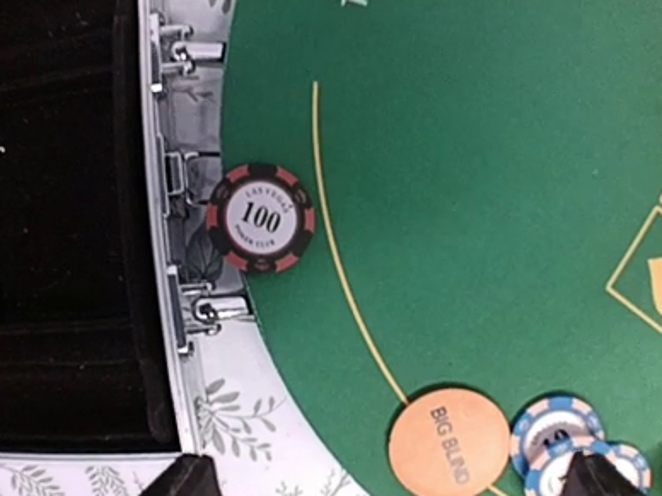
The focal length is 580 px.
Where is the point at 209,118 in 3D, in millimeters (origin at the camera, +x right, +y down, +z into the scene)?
(-50, -51, 227)

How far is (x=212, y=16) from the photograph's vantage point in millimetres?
228

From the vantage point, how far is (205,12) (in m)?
0.228

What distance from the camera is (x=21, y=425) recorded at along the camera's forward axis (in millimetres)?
212

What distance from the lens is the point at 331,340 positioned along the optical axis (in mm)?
220

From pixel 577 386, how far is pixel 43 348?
0.219 meters

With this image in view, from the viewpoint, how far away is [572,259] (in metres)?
0.220

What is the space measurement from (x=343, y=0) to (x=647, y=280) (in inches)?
6.79

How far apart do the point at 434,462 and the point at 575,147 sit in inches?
5.50

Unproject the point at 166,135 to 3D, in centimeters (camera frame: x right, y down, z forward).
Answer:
(-6.3, -4.2, 21.3)

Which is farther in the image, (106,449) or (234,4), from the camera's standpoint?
(234,4)

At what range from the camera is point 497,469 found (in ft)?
0.715

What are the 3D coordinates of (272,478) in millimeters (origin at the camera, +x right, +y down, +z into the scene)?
(-25, 95, 227)

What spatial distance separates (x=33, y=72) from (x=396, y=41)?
0.158 metres

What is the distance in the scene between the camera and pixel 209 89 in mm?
227

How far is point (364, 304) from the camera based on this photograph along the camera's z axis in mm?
221

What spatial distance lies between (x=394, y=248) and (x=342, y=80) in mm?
68

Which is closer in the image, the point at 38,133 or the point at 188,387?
the point at 188,387

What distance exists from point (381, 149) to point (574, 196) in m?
0.081

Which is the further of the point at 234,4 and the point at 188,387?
the point at 234,4

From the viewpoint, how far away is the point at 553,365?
22.0cm
